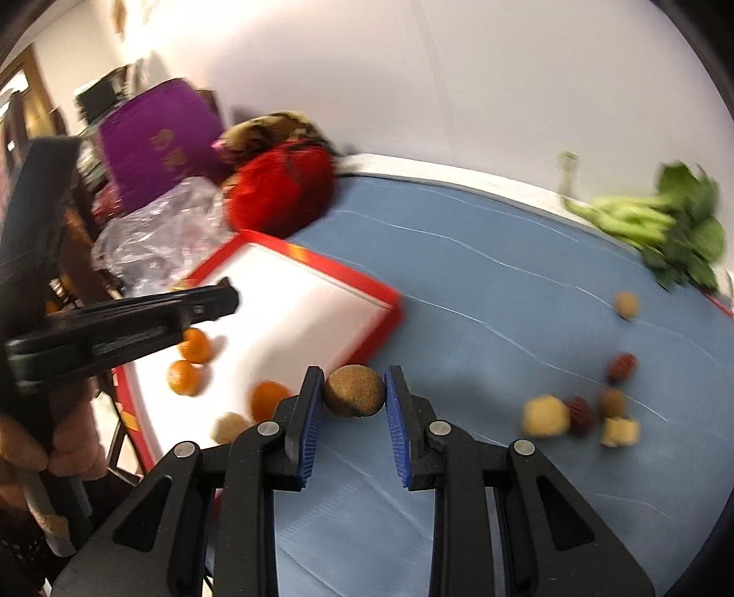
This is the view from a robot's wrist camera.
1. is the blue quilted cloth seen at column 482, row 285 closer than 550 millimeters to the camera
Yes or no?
yes
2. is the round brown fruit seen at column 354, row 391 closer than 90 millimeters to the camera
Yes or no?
no
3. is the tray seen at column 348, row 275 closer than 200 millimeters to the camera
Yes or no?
no
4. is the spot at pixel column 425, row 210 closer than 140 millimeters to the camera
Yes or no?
no
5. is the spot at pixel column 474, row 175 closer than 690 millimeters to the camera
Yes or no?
yes
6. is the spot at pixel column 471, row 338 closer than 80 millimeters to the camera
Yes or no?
no
